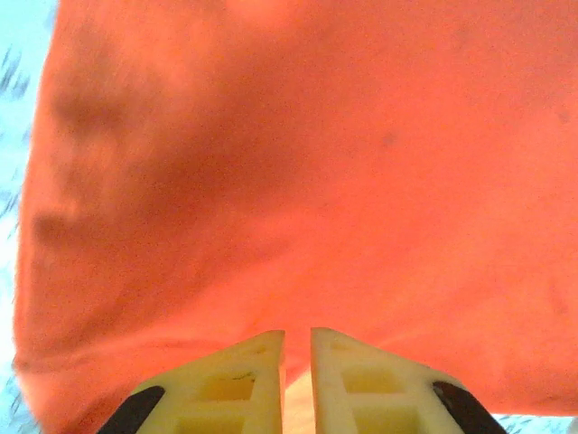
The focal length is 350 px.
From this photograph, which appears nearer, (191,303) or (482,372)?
(191,303)

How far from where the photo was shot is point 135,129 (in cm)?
11.2

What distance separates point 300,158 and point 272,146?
13mm

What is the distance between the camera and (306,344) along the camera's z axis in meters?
0.171

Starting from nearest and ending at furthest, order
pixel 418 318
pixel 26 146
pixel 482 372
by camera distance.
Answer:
pixel 26 146
pixel 418 318
pixel 482 372

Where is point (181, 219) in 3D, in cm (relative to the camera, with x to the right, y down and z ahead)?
(-4.0, 0.1, 12.7)

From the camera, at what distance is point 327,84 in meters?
0.134

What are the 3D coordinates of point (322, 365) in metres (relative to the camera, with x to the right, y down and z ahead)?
(0.006, 0.030, 0.071)

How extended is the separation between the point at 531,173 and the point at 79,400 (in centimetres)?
24.8

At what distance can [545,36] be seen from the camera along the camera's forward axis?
171mm

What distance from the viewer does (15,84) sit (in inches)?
3.81

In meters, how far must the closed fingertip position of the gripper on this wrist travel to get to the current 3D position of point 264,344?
0.016

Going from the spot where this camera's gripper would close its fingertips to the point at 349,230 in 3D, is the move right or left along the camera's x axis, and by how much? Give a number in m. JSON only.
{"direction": "right", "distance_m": 0.024}

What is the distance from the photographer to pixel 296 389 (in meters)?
0.178

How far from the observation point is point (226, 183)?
130 mm

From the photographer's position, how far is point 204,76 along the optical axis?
11.5 centimetres

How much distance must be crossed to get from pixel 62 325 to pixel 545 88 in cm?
24.6

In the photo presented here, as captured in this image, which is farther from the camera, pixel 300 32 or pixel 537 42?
pixel 537 42

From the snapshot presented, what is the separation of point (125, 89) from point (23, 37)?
0.027 m

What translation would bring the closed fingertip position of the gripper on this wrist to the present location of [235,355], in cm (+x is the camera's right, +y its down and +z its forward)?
(-1.4, -0.5, -1.8)

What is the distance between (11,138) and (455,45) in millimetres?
169

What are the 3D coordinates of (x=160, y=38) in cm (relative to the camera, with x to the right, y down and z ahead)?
(-4.0, -5.5, 10.7)

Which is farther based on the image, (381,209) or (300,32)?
(381,209)

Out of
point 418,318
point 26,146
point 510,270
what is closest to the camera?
point 26,146

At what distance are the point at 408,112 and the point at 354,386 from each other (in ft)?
0.396

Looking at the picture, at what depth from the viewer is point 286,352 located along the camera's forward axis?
0.167m

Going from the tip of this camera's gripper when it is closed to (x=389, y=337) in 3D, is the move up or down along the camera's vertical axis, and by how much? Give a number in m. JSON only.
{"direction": "down", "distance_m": 0.031}
